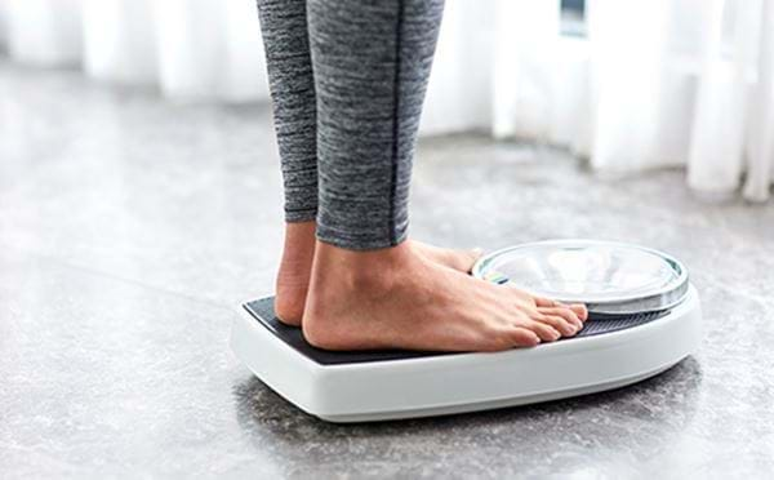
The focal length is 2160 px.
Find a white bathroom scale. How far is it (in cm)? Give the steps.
Pixel: (498, 380)
Endpoints: (266, 383), (699, 306)
Apparent size = sqrt((699 - 266)^2 + (383 - 306)^2) = 440 px
Real size ≈ 38.2 cm
Depth = focal length * real size / apparent size = 2160 * 38.2 / 440 = 187.5 cm
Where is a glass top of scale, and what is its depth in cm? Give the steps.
Pixel: (591, 274)
Endpoints: (477, 263), (686, 284)
Apparent size = sqrt((686 - 477)^2 + (284 - 263)^2) = 210 px
Real size ≈ 19.4 cm
Depth = focal length * real size / apparent size = 2160 * 19.4 / 210 = 199.5 cm
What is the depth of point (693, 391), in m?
1.923
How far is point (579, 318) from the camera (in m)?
1.890
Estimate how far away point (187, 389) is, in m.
1.943
